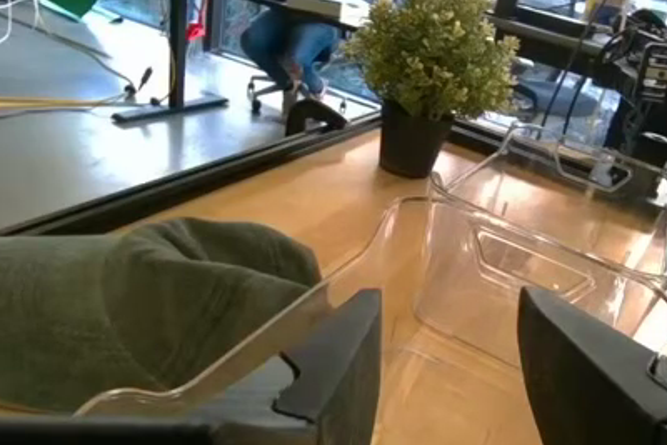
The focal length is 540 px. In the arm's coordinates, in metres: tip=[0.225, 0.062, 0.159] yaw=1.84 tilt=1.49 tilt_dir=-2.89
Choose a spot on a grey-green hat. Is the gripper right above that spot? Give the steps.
Grey-green hat: pixel (85, 315)
Going straight down, the gripper lands: below the picture
Gap right in the picture ≈ -0.150 m
Gap up in the picture ≈ 0.145 m
Picture right, in the arm's axes = (cos(yaw), sin(yaw)) = (cos(1.84), sin(1.84)) = (-0.266, 0.964)
Picture up, in the arm's axes = (-sin(yaw), cos(yaw)) = (-0.964, -0.266)
Move = gap right · picture right + gap up · picture up = -0.150 · (-0.266, 0.964) + 0.145 · (-0.964, -0.266) = (-0.100, -0.183) m
Goal = tip + move = (0.225, 0.062) + (-0.100, -0.183) = (0.125, -0.121) m
Length of the move = √((-0.100)² + (-0.183)²) = 0.209 m
Lined up (within 0.02 m)? 0.209 ≥ 0.02, so no
